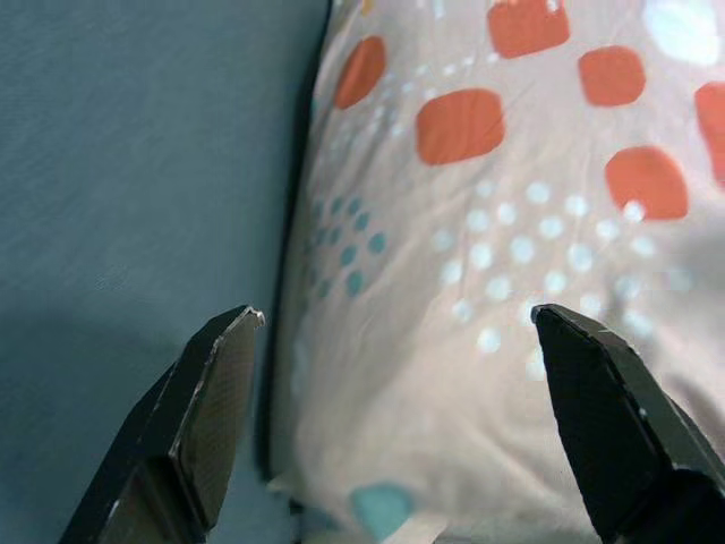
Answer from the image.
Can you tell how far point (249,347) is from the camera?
Approximately 10.6 centimeters.
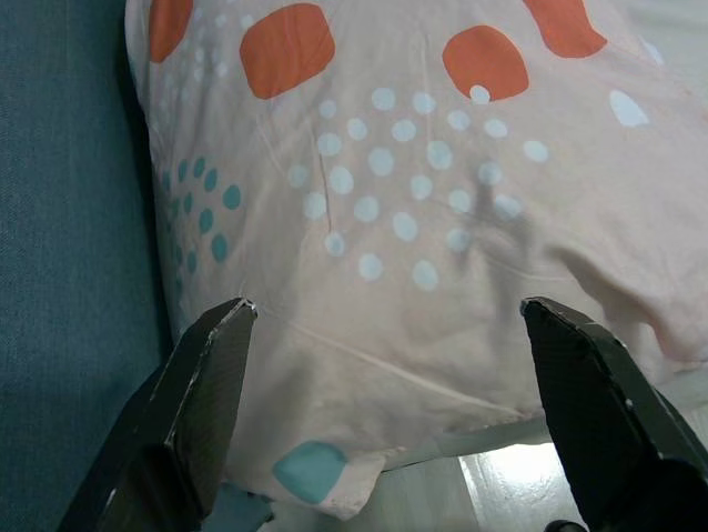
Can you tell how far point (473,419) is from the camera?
Approximately 24.6 centimeters.
